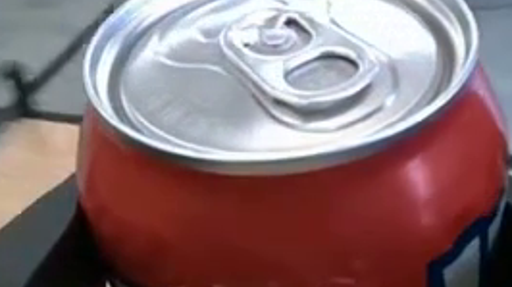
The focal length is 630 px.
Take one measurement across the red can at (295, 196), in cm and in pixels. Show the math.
True size ~ 5.7 cm
Edges: (79, 196), (503, 196)
Size in the image = 503 - 79 = 424 px
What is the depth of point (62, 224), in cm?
8.2
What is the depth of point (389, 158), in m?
0.074
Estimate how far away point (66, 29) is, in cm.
268.1
